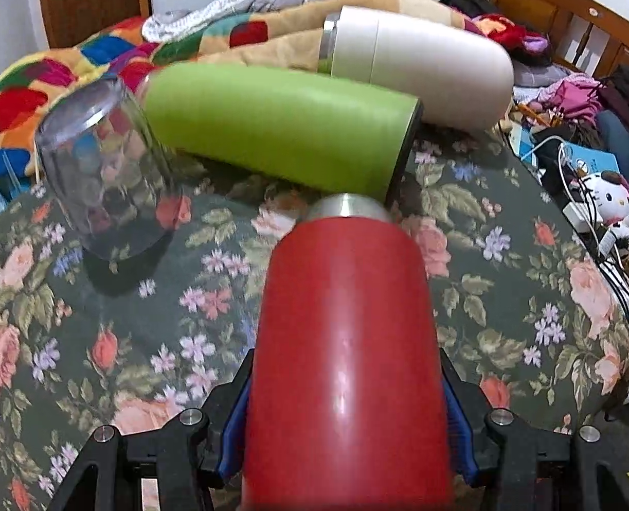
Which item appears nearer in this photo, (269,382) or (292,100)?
(269,382)

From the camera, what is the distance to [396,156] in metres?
0.130

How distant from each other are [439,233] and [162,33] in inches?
35.66

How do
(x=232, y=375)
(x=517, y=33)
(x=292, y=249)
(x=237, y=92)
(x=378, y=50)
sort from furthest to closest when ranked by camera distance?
1. (x=517, y=33)
2. (x=378, y=50)
3. (x=237, y=92)
4. (x=232, y=375)
5. (x=292, y=249)

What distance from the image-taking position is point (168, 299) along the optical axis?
0.146 metres

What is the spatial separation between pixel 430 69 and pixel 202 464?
0.756 feet

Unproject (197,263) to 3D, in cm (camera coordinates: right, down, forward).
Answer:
(-6.1, 0.4, 15.8)

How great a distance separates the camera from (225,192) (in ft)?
0.605

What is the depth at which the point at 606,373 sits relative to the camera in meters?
0.122

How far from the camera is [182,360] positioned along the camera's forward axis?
130 millimetres

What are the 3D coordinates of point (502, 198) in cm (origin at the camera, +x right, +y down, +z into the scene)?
(13.0, -4.2, 19.1)

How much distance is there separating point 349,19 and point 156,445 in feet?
0.778

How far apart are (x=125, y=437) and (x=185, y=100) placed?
166 millimetres

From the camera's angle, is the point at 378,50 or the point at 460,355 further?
the point at 378,50

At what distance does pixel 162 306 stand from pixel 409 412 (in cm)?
12.6

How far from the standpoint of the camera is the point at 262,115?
0.484 feet

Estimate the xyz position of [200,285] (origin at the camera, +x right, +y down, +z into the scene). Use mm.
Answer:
(-57, 14, 151)

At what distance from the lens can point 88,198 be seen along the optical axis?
0.404 ft

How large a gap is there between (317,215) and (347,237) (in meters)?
0.021

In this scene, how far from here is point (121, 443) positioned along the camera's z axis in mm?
61

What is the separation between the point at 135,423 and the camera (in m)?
0.113

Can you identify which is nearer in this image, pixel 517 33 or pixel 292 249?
pixel 292 249

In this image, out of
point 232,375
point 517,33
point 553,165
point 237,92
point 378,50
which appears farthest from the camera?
point 517,33
